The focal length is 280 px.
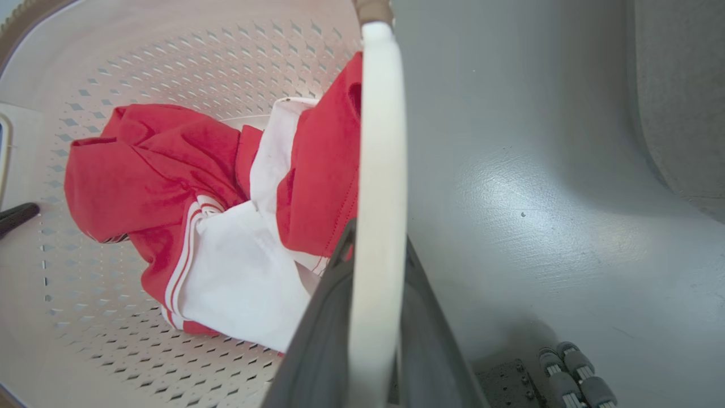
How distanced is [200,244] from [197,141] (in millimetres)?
69

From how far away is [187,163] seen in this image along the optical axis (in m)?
0.182

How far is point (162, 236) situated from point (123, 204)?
31mm

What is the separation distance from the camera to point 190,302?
18.4 cm

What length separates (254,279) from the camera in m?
0.178

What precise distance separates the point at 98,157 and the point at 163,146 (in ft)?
0.131

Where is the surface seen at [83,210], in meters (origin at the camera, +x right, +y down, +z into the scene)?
(-0.178, 0.005, 0.168)

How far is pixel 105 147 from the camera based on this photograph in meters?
0.171

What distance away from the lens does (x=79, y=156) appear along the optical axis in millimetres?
168

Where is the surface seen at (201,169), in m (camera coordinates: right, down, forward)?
(-0.109, -0.022, 0.185)

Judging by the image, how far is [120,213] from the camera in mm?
171

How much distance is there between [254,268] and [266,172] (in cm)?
6.2

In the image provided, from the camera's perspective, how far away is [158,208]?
0.179m

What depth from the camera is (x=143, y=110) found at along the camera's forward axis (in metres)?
0.182

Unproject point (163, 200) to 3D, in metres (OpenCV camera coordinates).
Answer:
(-0.131, -0.001, 0.179)

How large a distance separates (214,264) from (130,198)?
6.7 cm

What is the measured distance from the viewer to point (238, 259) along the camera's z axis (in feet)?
0.583
